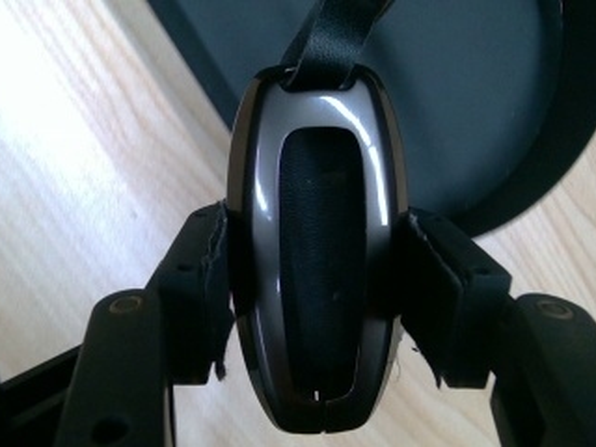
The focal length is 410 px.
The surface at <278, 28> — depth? Approximately 16.3 cm
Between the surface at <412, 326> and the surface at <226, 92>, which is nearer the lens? The surface at <412, 326>
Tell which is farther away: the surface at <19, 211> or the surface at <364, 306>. The surface at <19, 211>
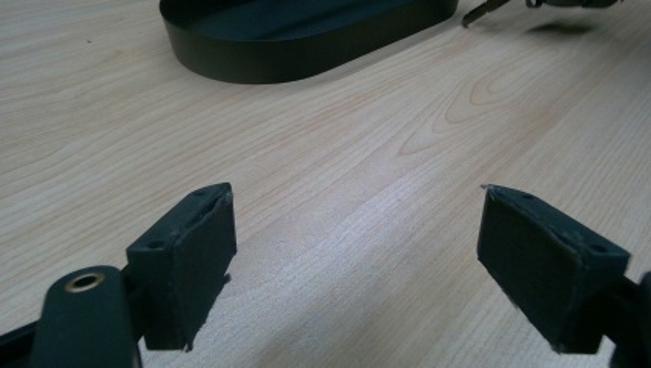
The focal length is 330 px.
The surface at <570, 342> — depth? Approximately 6.6 cm
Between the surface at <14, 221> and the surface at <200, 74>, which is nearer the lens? The surface at <14, 221>
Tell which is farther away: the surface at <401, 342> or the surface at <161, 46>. The surface at <161, 46>
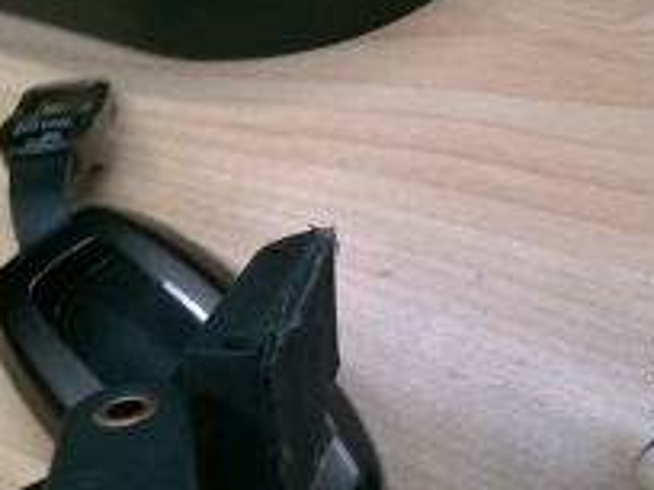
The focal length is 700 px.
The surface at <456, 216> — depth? Approximately 15.3 cm
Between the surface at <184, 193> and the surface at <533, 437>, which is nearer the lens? The surface at <533, 437>
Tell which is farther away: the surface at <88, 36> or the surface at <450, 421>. The surface at <88, 36>
